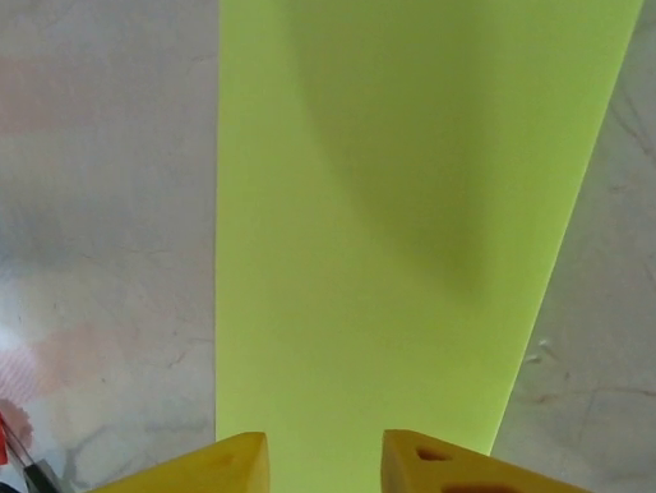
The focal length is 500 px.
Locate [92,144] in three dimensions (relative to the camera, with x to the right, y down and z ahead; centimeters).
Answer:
(-9.3, -4.0, 19.6)

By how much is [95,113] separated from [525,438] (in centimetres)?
17.9

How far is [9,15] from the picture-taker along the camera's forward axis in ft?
0.73

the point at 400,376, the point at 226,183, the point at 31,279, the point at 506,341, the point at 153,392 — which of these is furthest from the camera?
the point at 31,279

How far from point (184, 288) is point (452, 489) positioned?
0.413 feet

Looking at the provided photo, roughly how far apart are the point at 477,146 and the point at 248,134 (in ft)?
0.21

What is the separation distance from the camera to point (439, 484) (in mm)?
69

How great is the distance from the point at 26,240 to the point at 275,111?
0.24m

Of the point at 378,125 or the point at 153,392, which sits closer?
the point at 378,125

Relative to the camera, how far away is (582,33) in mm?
75

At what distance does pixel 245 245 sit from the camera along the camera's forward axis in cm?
14.3

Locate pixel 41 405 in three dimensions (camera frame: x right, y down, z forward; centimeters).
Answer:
(-21.8, 12.1, 36.8)

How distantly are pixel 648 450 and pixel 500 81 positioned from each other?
0.215ft

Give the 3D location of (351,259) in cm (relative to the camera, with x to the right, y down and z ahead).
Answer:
(0.5, 0.3, 11.7)

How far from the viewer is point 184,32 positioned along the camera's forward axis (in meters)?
0.14

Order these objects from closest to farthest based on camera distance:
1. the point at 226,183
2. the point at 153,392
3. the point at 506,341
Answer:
the point at 506,341 < the point at 226,183 < the point at 153,392

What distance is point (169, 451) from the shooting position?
0.718 ft

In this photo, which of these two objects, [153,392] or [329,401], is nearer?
[329,401]

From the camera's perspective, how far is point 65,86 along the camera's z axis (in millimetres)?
200

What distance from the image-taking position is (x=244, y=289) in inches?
5.85

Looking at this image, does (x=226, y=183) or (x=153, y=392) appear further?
(x=153, y=392)

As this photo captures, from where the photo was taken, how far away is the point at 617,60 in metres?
0.07

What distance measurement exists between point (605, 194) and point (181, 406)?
0.573ft
